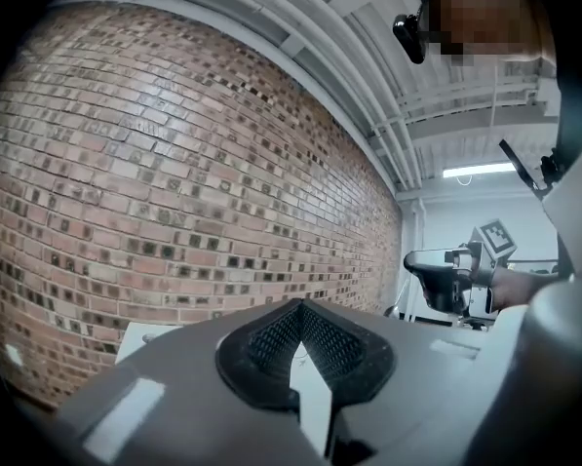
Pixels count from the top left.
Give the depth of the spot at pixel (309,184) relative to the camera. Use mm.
~895 millimetres.
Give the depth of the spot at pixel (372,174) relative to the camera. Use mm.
~1639 millimetres.
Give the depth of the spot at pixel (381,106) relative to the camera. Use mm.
~1116 millimetres.
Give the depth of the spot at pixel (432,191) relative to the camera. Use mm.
~1942 millimetres.
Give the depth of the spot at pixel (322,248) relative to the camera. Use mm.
~973 millimetres.
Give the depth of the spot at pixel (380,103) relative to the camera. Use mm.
~1093 millimetres.
